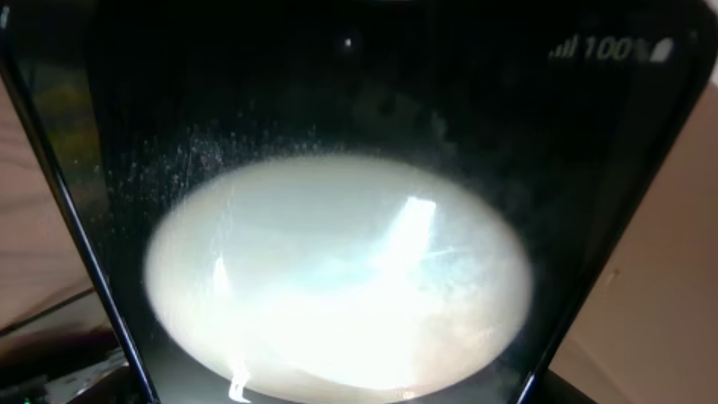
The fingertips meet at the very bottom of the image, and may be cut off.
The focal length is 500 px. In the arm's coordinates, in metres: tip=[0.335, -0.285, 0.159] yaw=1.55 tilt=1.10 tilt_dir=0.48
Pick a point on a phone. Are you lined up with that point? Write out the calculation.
Phone: pixel (351, 138)
Going straight down, the gripper lands at: (331, 395)
Error right in the image ≈ 0.026 m
Error up in the image ≈ 0.042 m
Image right, in the arm's axes = (cos(yaw), sin(yaw)) = (cos(1.55), sin(1.55)) = (0.021, 1.000)
Image up, in the arm's axes = (-sin(yaw), cos(yaw)) = (-1.000, 0.021)
Move = error right * image right + error up * image up = 0.026 * (0.021, 1.000) + 0.042 * (-1.000, 0.021) = (-0.041, 0.027) m
New position = tip + move = (0.335, -0.285) + (-0.041, 0.027) = (0.294, -0.258) m
Distance to move = sqrt((-0.041)^2 + 0.027^2) = 0.049 m
Lined up (within 0.02 m)? 0.049 >= 0.02, so no
